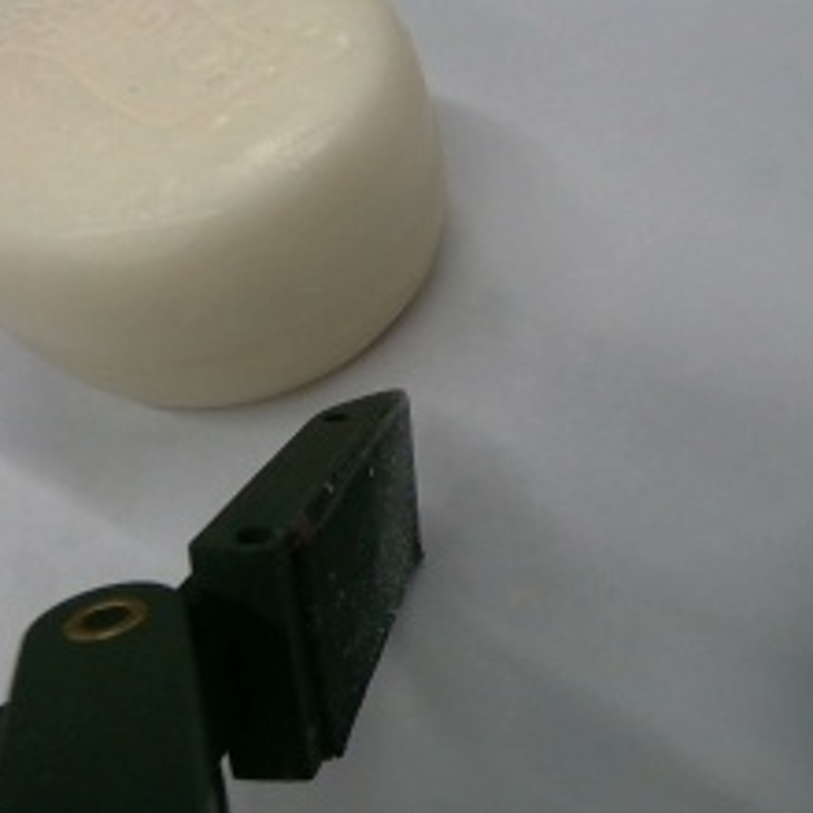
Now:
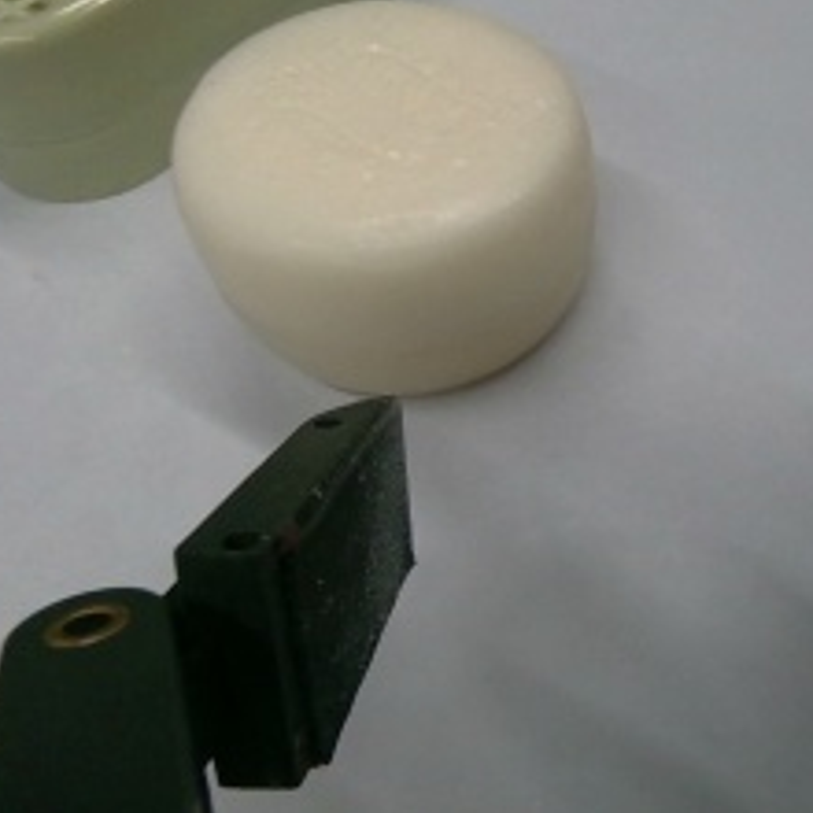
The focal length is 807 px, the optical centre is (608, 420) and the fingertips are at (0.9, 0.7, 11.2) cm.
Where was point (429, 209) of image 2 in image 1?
[193, 182]
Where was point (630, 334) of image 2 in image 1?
[500, 321]
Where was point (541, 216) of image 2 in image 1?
[342, 185]
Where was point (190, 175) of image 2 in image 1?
out of view
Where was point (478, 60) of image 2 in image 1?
out of view
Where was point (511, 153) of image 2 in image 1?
[300, 105]
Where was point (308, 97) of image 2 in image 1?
[49, 40]
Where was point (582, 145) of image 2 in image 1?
[404, 93]
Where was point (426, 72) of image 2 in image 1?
[201, 2]
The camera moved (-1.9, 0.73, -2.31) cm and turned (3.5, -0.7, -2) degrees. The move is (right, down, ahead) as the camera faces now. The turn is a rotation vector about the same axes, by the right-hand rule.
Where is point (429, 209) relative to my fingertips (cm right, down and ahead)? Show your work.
In image 1: (193, 182)
Lens distortion: small
Corrected for the turn = (193, 182) rotated by (-3.5, 0.7, 2) degrees = (220, 222)
Shift in x = 220 - 429 = -209 px
Pixels from centre = 220 - 608 = -388 px
Depth = (focal length * move right - pixels from centre * move ahead) / shift = (807 * (-1.9) - (-388) * (-2.31)) / (-209) = (-1533.3 - 896.28) / (-209) = -2429.58 / (-209) = 11.6 cm
Right of the camera = (x - centre x) * depth / focal length = (429 - 608) * 11.6 / 807 = -2.6 cm
Down from the camera = (y - centre y) * depth / focal length = (209 - 420) * 11.6 / 807 = -3.0 cm
From the fingertips = (right, down, depth) - fingertips = (-2.6, -3.0, 11.6) - (0.9, 0.7, 11.2) = (-3.5, -3.7, 0.4) cm
Is that point where the fingertips would close? no
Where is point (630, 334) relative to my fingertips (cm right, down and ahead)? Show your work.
In image 1: (500, 321)
Lens distortion: small
Corrected for the turn = (500, 321) rotated by (-3.5, 0.7, 2) degrees = (513, 367)
Shift in x = 513 - 630 = -117 px
Pixels from centre = 513 - 608 = -95 px
Depth = (focal length * move right - pixels from centre * move ahead) / shift = (807 * (-1.9) - (-95) * (-2.31)) / (-117) = (-1533.3 - 219.45) / (-117) = -1752.75 / (-117) = 15.0 cm
Right of the camera = (x - centre x) * depth / focal length = (630 - 608) * 15.0 / 807 = 0.4 cm
Down from the camera = (y - centre y) * depth / focal length = (334 - 420) * 15.0 / 807 = -1.6 cm
From the fingertips = (right, down, depth) - fingertips = (0.4, -1.6, 15.0) - (0.9, 0.7, 11.2) = (-0.5, -2.3, 3.8) cm
Is that point where the fingertips would close? no
